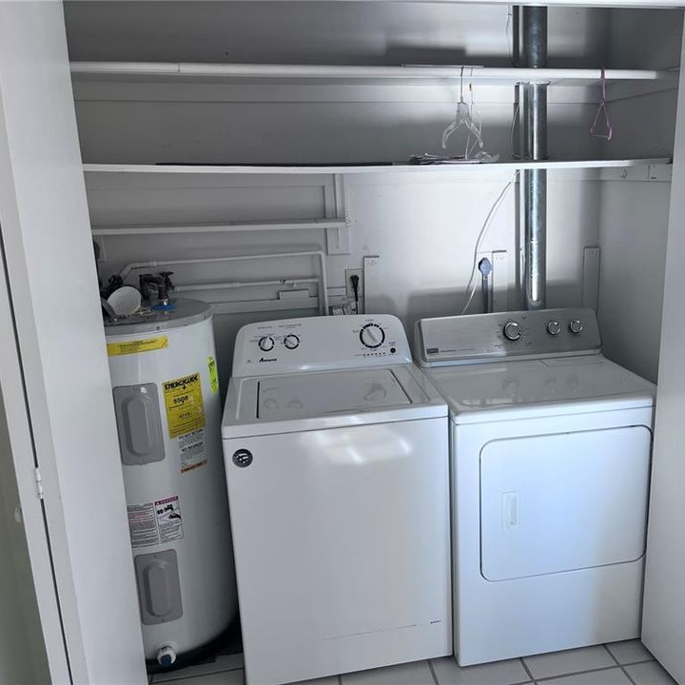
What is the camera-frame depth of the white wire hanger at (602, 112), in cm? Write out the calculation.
Opposite edges: (600, 69), (600, 139)
Physical span across the line of sight ≈ 27.8 cm
Span in pixels = 139 - 69 = 70 px
Focal length ≈ 680 px
Distance from the camera = focal length * physical span / span in pixels = 680 * 27.8 / 70 = 270.1 cm
